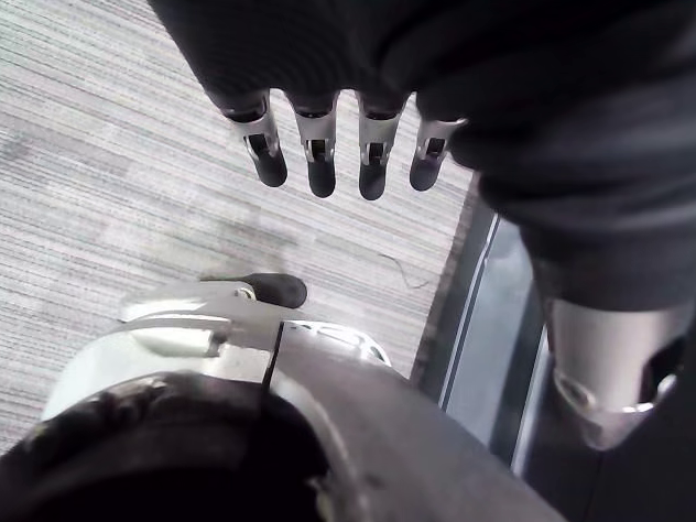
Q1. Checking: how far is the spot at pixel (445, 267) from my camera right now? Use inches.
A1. about 25.1 inches

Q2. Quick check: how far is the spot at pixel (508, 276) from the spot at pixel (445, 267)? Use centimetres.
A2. about 13.5 centimetres

